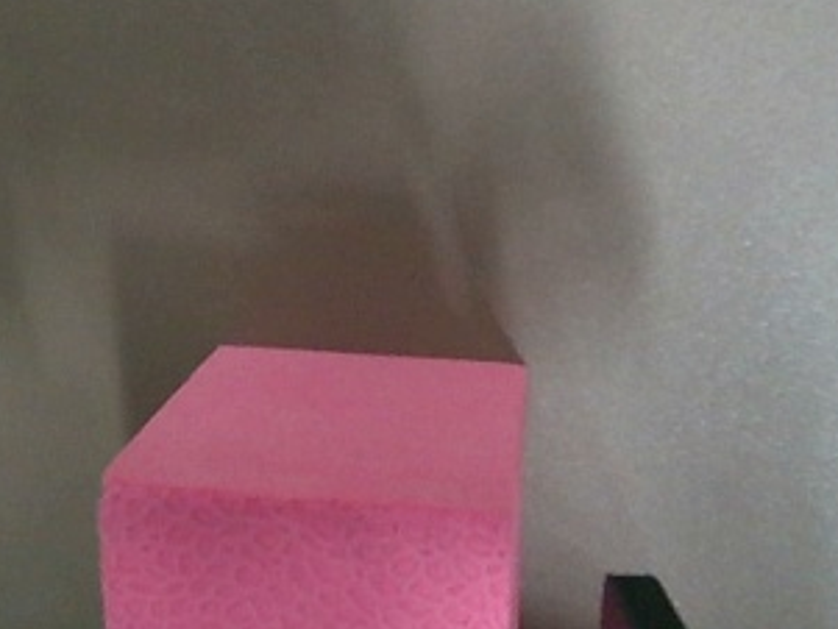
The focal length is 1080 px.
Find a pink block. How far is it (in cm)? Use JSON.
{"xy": [310, 516], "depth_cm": 15.2}
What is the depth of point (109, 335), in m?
0.218
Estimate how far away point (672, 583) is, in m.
0.208
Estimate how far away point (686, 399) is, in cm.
20.0
